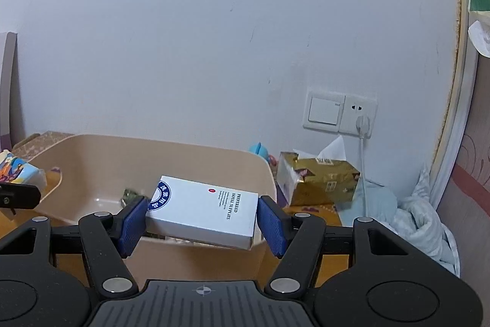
the light switch at x=323, y=110 camera depth - 23.0 inches
the white box length estimate - 2.0 inches
the socket at x=356, y=106–the white box at x=185, y=210 distance - 22.3 inches
the white box camera distance - 5.2 inches
